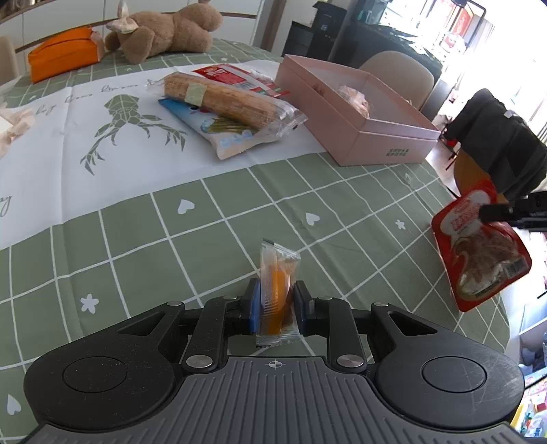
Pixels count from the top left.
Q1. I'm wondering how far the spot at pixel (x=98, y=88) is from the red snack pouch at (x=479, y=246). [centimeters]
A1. about 53.3 centimetres

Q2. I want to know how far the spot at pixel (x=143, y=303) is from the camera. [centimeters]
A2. about 14.5 centimetres

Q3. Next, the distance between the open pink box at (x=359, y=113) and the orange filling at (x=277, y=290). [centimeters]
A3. about 21.2 centimetres

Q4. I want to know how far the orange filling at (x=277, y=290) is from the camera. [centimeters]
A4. about 13.3 centimetres

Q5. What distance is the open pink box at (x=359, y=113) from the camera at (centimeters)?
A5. about 24.5 centimetres

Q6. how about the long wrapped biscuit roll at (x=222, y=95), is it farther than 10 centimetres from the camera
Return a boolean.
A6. true

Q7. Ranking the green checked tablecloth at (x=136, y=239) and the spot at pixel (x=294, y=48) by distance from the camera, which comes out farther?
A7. the spot at pixel (x=294, y=48)

